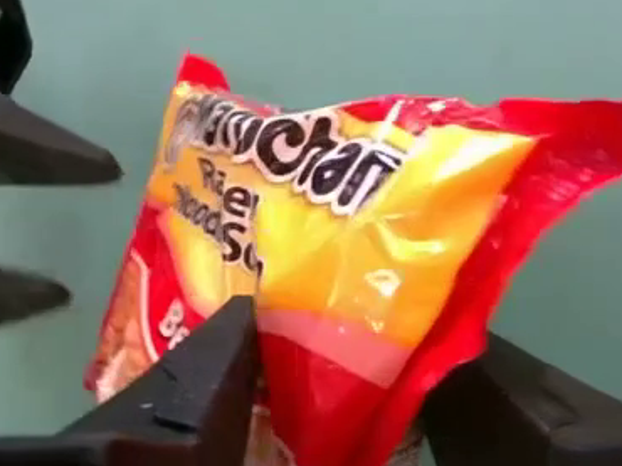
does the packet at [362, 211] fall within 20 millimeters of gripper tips No.
